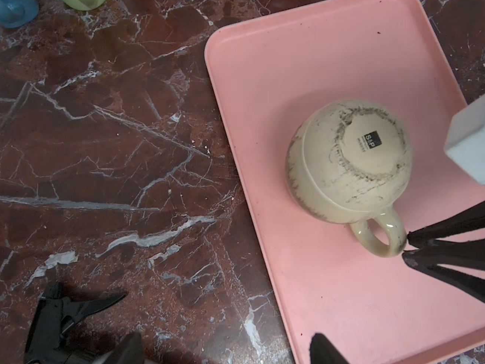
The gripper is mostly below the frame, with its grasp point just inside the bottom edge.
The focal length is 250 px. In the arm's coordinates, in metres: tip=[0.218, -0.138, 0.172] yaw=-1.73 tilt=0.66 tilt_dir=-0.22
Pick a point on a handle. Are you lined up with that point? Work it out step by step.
Handle: pixel (386, 217)
Where the gripper would land if lowered straight down: (220, 292)
Offset right in the picture ≈ 0.136 m
Offset up in the picture ≈ 0.062 m
Picture right, in the arm's axes = (cos(yaw), sin(yaw)) = (cos(-1.73), sin(-1.73)) = (-0.159, -0.987)
Picture up, in the arm's axes = (-sin(yaw), cos(yaw)) = (0.987, -0.159)
Move = offset right × picture right + offset up × picture up = 0.136 × (-0.159, -0.987) + 0.062 × (0.987, -0.159) = (0.040, -0.144) m
New position = tip + move = (0.218, -0.138) + (0.040, -0.144) = (0.258, -0.282) m
Length of the move = √(0.040² + (-0.144)²) = 0.149 m
Lined up (within 0.02 m)? 0.149 ≥ 0.02, so no
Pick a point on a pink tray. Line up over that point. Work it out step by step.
Pink tray: pixel (356, 44)
Where the gripper would land if lowered straight down: (220, 292)
Offset right in the picture ≈ 0.165 m
Offset up in the picture ≈ 0.267 m
Picture right, in the arm's axes = (cos(yaw), sin(yaw)) = (cos(-1.73), sin(-1.73)) = (-0.159, -0.987)
Picture up, in the arm's axes = (-sin(yaw), cos(yaw)) = (0.987, -0.159)
Move = offset right × picture right + offset up × picture up = 0.165 × (-0.159, -0.987) + 0.267 × (0.987, -0.159) = (0.237, -0.205) m
New position = tip + move = (0.218, -0.138) + (0.237, -0.205) = (0.455, -0.343) m
Length of the move = √(0.237² + (-0.205)²) = 0.313 m
Lined up to begin with (within 0.02 m)? 0.313 ≥ 0.02, so no
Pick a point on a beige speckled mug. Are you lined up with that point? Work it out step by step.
Beige speckled mug: pixel (348, 159)
Where the gripper would land if lowered straight down: (220, 292)
Offset right in the picture ≈ 0.094 m
Offset up in the picture ≈ 0.098 m
Picture right, in the arm's axes = (cos(yaw), sin(yaw)) = (cos(-1.73), sin(-1.73)) = (-0.159, -0.987)
Picture up, in the arm's axes = (-sin(yaw), cos(yaw)) = (0.987, -0.159)
Move = offset right × picture right + offset up × picture up = 0.094 × (-0.159, -0.987) + 0.098 × (0.987, -0.159) = (0.082, -0.108) m
New position = tip + move = (0.218, -0.138) + (0.082, -0.108) = (0.300, -0.246) m
Length of the move = √(0.082² + (-0.108)²) = 0.136 m
Lined up (within 0.02 m)? 0.136 ≥ 0.02, so no
